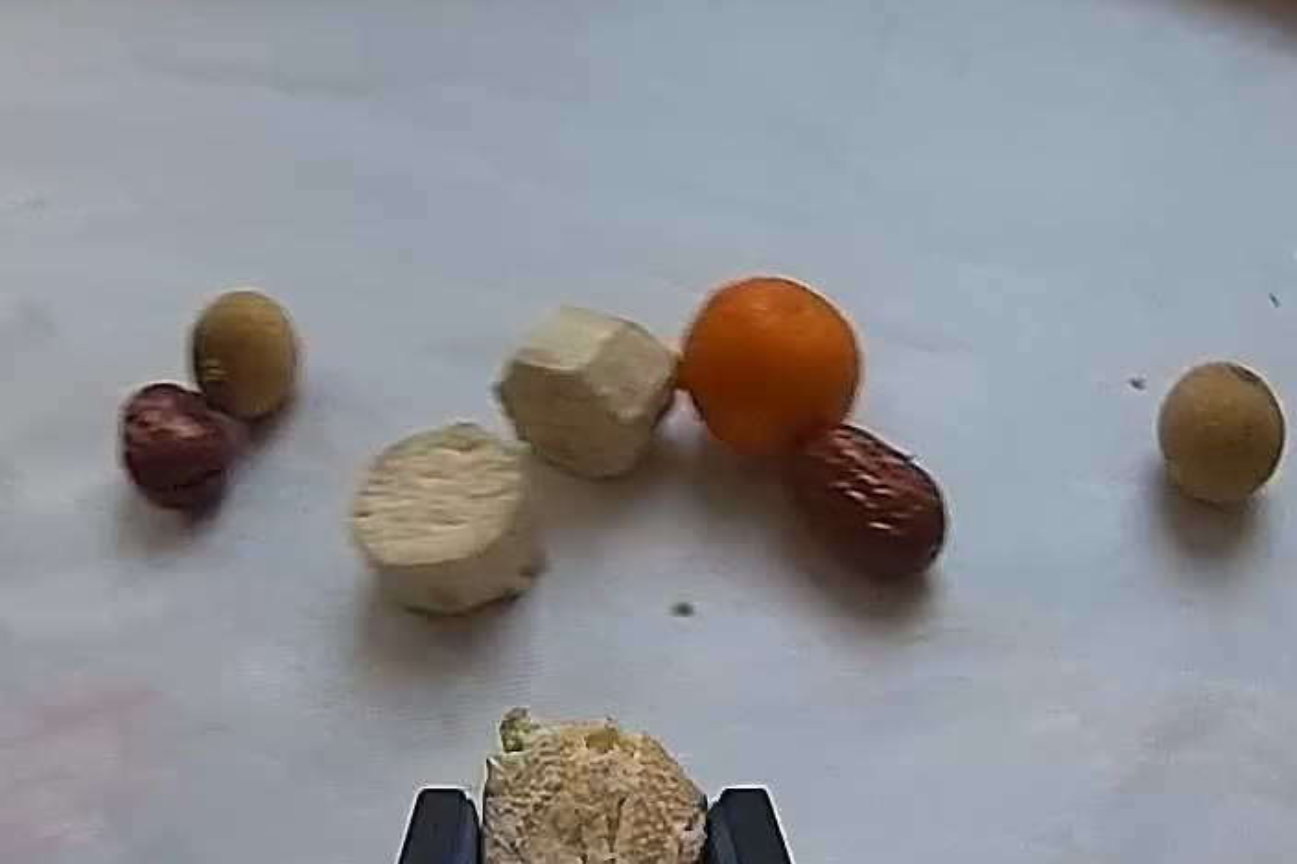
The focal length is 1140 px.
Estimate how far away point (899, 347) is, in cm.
21.0
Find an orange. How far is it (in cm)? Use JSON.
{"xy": [769, 358], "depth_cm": 18.2}
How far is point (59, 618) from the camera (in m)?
0.207
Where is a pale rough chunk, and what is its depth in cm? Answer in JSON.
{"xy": [584, 391], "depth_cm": 18.9}
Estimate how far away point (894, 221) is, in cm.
22.9
